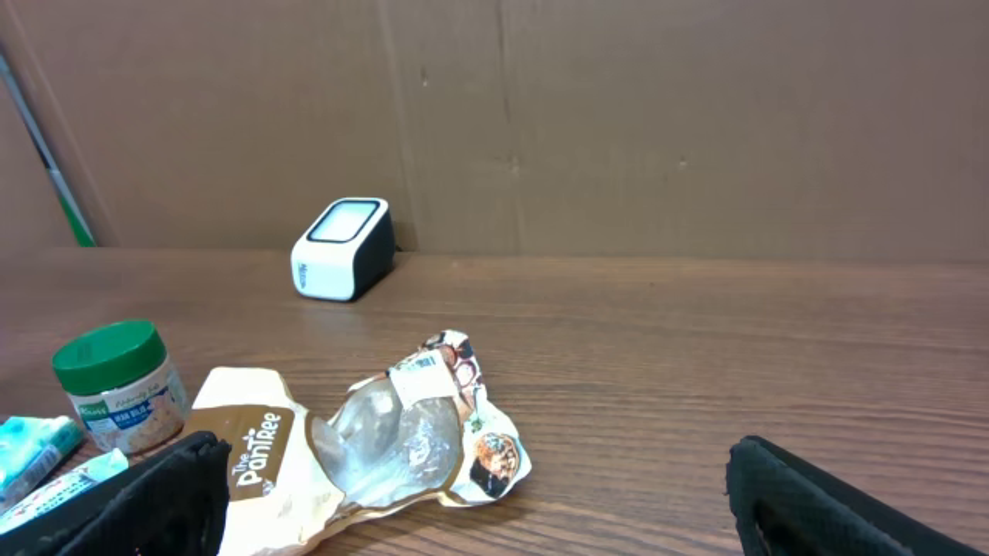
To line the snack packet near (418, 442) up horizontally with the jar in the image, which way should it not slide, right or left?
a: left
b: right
b
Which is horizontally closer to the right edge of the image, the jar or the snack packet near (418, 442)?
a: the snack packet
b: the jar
a
